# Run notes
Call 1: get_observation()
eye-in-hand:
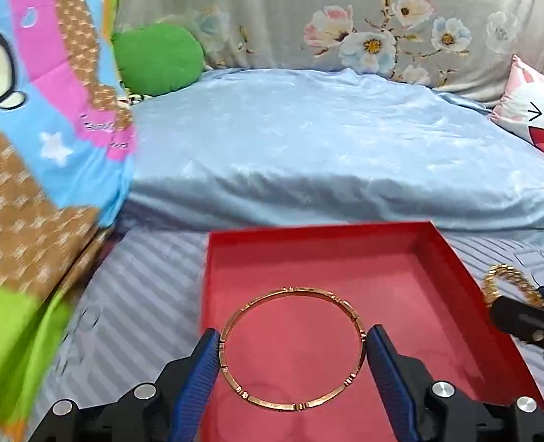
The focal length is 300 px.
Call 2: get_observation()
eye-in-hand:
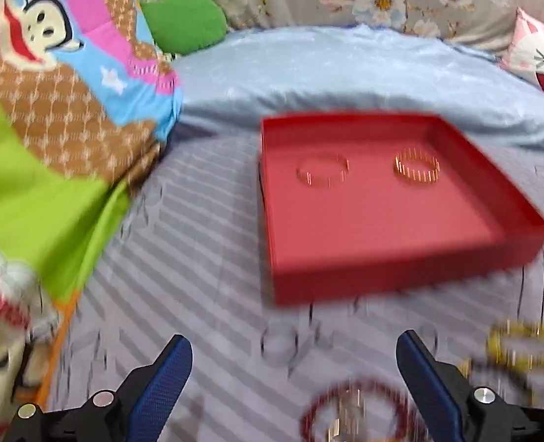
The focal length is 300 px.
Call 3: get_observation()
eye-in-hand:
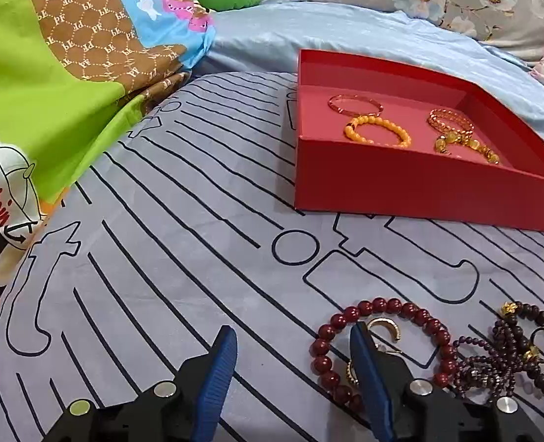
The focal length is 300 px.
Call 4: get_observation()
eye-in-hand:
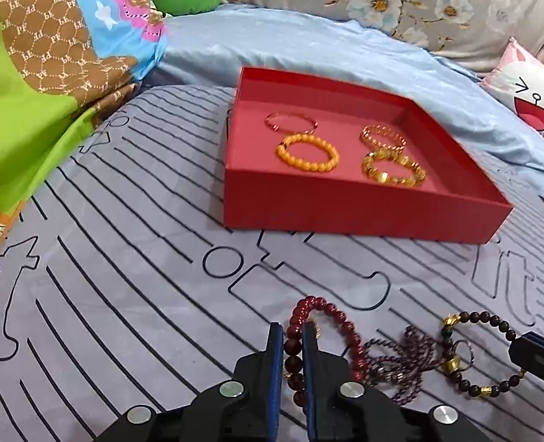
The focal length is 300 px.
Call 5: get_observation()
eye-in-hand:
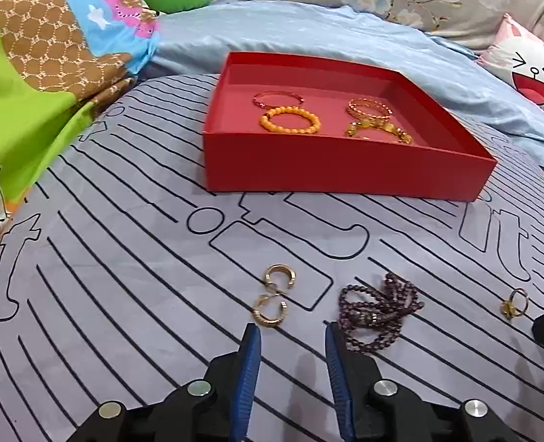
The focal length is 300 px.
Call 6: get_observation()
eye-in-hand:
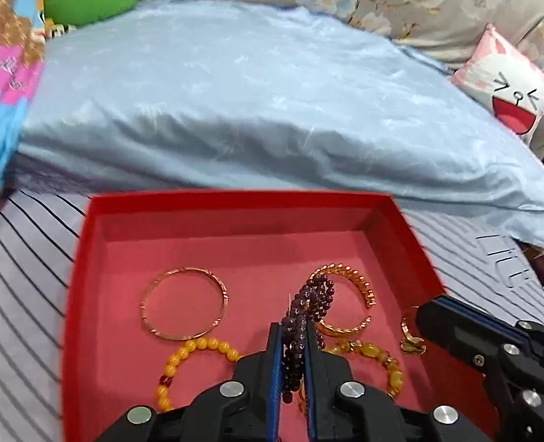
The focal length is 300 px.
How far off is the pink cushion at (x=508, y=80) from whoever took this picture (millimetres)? The pink cushion at (x=508, y=80) sits about 735 mm away.
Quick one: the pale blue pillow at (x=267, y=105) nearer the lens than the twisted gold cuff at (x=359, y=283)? no
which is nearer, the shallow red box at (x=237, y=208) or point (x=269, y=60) It looks like the shallow red box at (x=237, y=208) is nearer.
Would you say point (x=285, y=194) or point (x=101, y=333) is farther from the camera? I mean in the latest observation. Point (x=285, y=194) is further away.
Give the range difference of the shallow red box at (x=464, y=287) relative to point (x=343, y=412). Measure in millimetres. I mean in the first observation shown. About 57 mm further away.
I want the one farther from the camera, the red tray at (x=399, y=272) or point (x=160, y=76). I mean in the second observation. Point (x=160, y=76).
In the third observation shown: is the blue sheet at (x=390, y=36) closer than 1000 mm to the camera yes
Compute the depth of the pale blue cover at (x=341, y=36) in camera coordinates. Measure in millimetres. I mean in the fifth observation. It's about 606 mm away.
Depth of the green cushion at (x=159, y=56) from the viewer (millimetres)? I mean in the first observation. Roughly 824 mm.
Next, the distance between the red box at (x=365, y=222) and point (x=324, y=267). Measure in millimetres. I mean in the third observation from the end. About 46 mm apart.
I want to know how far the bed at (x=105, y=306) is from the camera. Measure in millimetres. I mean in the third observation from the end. About 150 mm.
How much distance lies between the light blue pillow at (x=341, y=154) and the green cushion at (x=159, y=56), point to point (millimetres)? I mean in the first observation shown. My estimate is 729 mm.
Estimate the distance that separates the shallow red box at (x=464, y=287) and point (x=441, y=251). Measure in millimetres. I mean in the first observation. Roughly 52 mm in a straight line.
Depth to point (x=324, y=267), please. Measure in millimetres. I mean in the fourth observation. I'd estimate 195 mm.
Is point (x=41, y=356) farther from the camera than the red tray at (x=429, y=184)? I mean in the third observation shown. no
